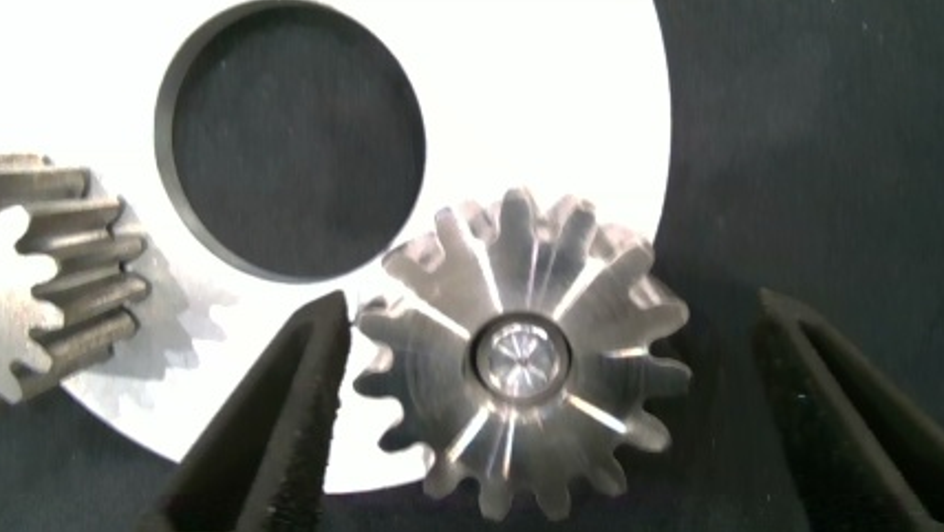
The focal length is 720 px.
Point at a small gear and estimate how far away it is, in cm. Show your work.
Location: (526, 314)
Endpoints: (516, 190), (526, 488)
Span in pixels = √((526 − 516)² + (488 − 190)²) = 298 px
True span ≈ 4.4 cm
Depth = focal length × true span ÷ span in pixels = 720 × 4.4 ÷ 298 = 10.6 cm
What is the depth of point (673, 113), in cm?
13.1
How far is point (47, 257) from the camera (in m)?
0.11
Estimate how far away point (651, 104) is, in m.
0.12
